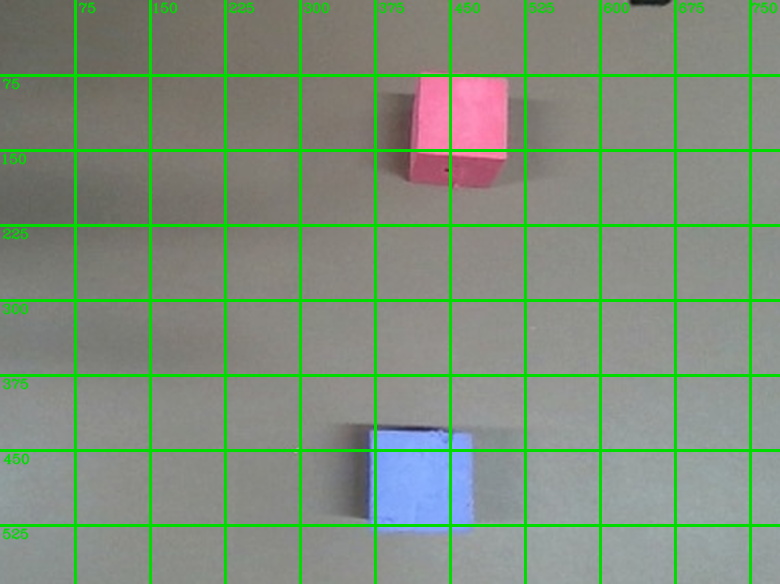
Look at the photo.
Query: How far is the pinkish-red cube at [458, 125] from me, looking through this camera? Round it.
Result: 21 inches
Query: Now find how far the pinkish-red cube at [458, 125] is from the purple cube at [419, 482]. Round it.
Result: 9 inches
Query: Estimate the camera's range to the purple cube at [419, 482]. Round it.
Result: 19 inches
